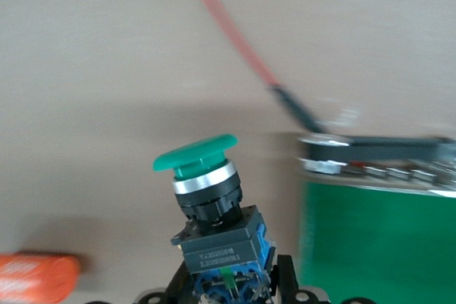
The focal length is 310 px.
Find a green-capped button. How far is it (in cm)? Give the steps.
Position in the image: (195, 159)
Endpoints: (191, 143), (201, 174)
Span in pixels = √((201 − 191)² + (174 − 143)²) = 33 px
True span ≈ 1.4 cm
Depth = focal length × true span ÷ span in pixels = 310 × 1.4 ÷ 33 = 13.2 cm
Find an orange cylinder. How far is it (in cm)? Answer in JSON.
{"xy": [33, 279], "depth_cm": 29.9}
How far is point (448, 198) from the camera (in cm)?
18.2
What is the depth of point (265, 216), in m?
0.282
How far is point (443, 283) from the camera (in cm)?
19.5
